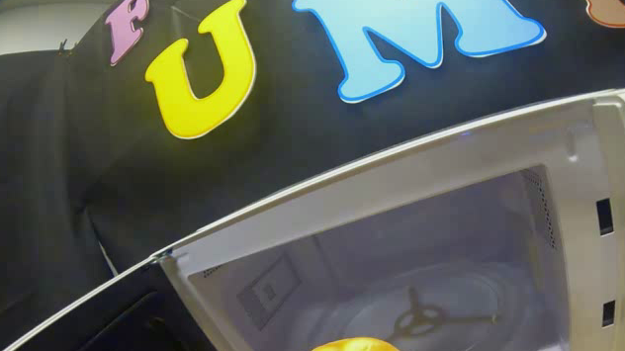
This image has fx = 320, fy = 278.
Camera distance of point column 297, row 126?
Answer:
55.4 centimeters
Camera distance of point column 310, row 98?
Answer:
54.0 centimeters
Camera distance of point column 598, row 302?
Answer:
12.1 centimeters
Camera distance of point column 467, row 284?
Answer:
31.2 centimeters
Camera distance of point column 272, row 65?
Answer:
56.1 centimeters
Camera distance of point column 428, row 12?
Answer:
43.1 centimeters
Please tell me the depth of point column 471, row 240 as seen from the camera.
Answer:
37.2 centimeters
